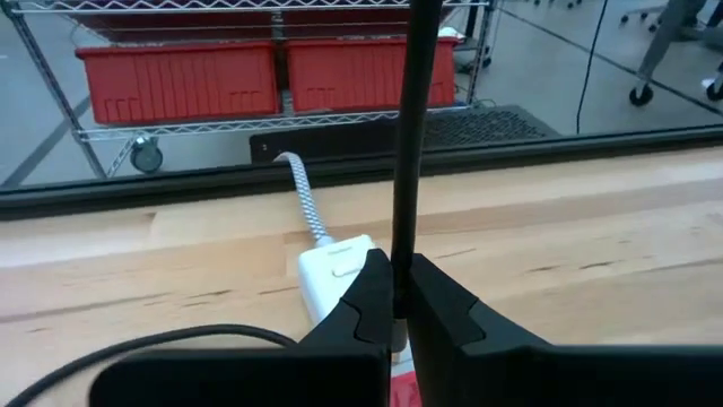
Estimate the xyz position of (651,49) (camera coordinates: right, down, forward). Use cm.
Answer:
(168.8, -92.8, 213.1)

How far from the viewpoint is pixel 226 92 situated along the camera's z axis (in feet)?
3.632

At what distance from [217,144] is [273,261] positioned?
1695 millimetres

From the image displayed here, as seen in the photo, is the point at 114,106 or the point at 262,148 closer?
the point at 262,148

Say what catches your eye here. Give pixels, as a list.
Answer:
- black USB cable [409,147]

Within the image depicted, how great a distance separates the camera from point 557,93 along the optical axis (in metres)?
2.333

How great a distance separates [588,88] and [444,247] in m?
2.662

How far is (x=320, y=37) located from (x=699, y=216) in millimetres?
1117

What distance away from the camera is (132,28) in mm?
1037

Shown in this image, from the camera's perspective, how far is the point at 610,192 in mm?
329

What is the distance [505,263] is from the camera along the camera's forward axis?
0.263 meters

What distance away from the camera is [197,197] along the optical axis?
0.309 metres

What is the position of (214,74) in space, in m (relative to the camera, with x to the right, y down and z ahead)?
(-0.450, -0.398, 1.090)

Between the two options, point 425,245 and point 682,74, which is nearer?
point 425,245

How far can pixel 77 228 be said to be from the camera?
11.09 inches

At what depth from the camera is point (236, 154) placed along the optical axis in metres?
1.724

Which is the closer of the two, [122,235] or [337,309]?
[337,309]

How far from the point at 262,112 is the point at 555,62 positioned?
8.359ft
